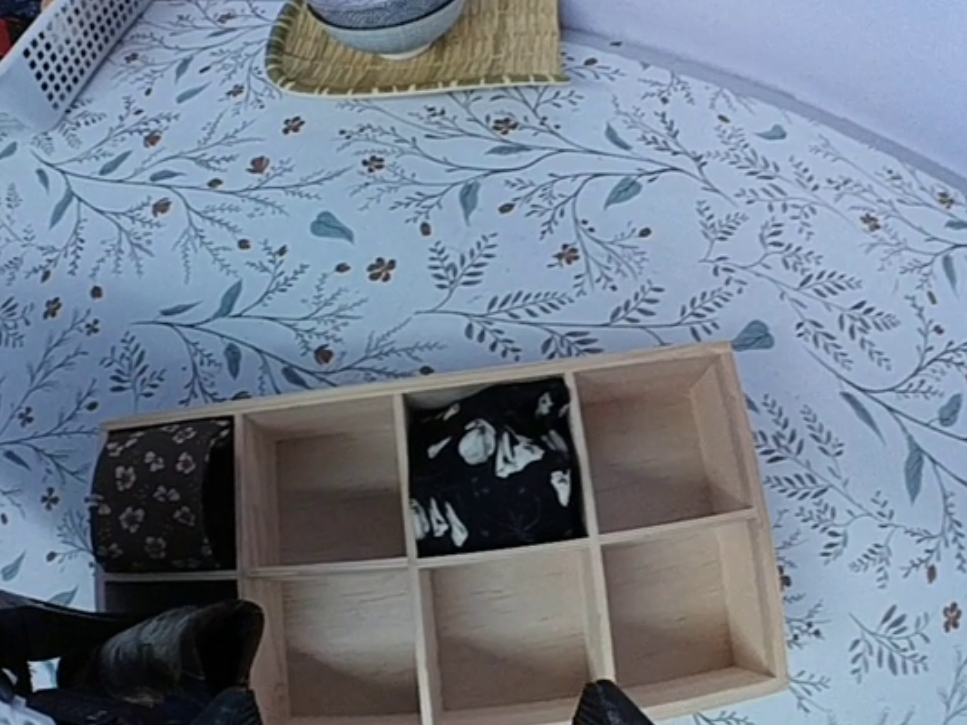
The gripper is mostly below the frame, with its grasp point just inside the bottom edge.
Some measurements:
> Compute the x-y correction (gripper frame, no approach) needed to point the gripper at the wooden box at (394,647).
0.009 metres left, then 0.146 metres down
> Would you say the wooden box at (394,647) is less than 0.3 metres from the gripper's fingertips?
Yes
